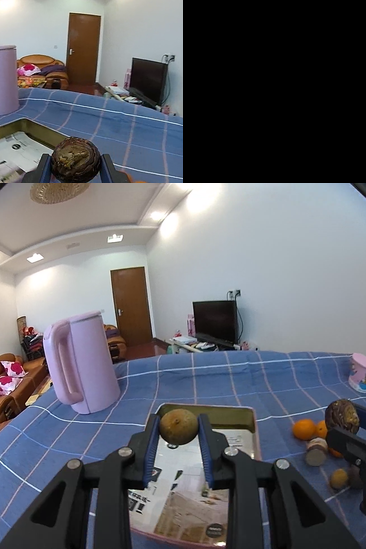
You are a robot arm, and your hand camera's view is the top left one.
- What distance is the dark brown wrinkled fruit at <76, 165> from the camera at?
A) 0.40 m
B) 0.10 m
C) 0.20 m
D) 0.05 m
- B) 0.10 m
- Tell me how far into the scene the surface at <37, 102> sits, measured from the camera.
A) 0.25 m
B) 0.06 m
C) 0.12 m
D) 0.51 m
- D) 0.51 m
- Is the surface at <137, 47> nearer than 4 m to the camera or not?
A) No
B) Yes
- B) Yes
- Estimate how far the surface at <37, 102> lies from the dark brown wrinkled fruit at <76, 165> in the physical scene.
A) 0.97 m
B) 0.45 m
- B) 0.45 m
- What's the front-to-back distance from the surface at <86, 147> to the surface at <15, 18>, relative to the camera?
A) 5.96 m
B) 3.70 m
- B) 3.70 m
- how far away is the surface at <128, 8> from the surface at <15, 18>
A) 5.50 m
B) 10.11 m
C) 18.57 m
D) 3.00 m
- D) 3.00 m
